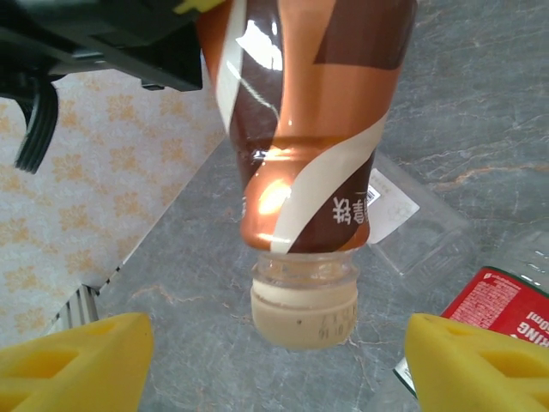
Prompt: Question for the scene: gripper goes 40 centimetres ahead in its facing direction — is the white label @ (403, 210) still beyond it?
Response: No.

Prompt: How much do the fingers need to go left or right to get in line with the red-label bottle @ (502, 313)? I need it in cm.
Response: right by 12.5

Prompt: how far left-right is the brown bottle @ (300, 129) relative to the hand
I need it in cm.
Response: right by 0.5

Prompt: What's the along-axis gap between the gripper tips and the red-label bottle @ (502, 313)? I need it in cm. Digits only.
Response: 7.2

Prompt: What's the remaining forward stroke to the brown bottle @ (300, 129)? I need it in cm. Digits only.
Response: 1.0

Prompt: Would you say the white label @ (403, 210) is left or right of the gripper?
Response: right

